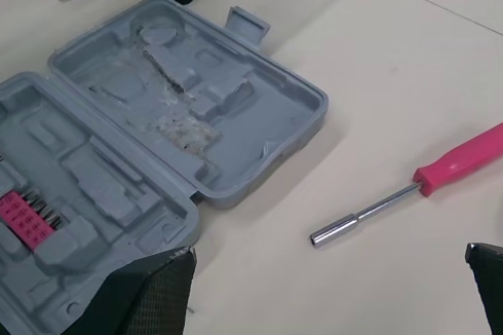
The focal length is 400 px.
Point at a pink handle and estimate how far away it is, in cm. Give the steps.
Pixel: (492, 144)
Edges: (461, 145), (475, 171)
Apparent size = sqrt((475 - 461)^2 + (171 - 145)^2) = 30 px
Real size ≈ 2.2 cm
Distance from the camera = focal length * real size / apparent size = 400 * 2.2 / 30 = 29.3 cm
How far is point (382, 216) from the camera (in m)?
0.292
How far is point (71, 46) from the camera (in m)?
0.336
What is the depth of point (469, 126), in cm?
33.8
